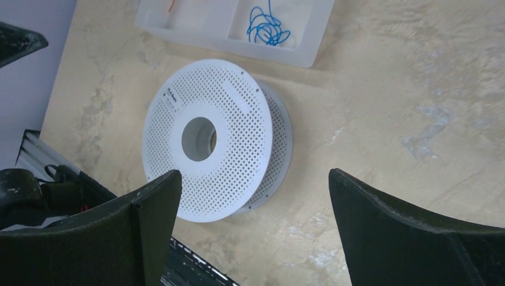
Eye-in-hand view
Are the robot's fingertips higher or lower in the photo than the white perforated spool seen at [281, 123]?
lower
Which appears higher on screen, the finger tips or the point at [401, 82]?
the point at [401, 82]
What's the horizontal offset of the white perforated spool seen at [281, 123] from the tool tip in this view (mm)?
right by 33 mm
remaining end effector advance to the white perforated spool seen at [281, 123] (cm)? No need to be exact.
~15 cm
